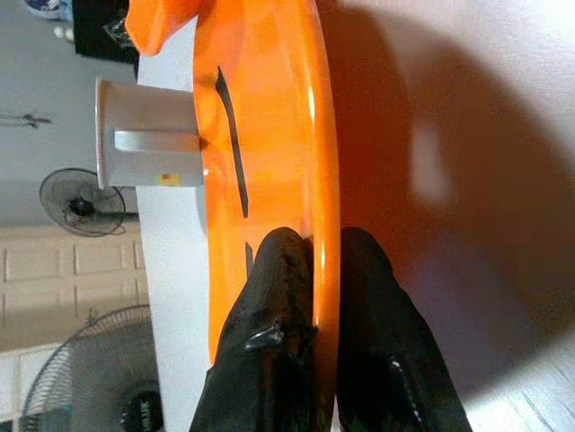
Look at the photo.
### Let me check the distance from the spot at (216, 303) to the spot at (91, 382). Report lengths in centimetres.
68 centimetres

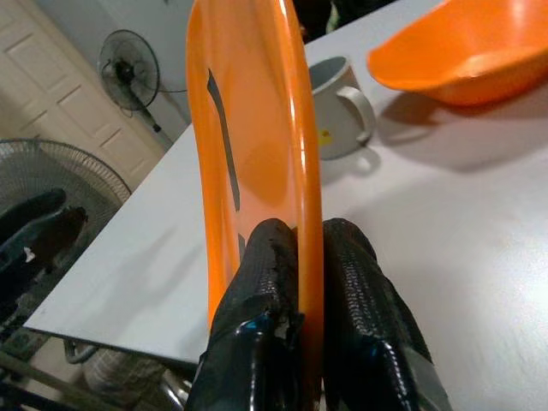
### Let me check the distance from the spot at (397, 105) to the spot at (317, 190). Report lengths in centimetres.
34 centimetres

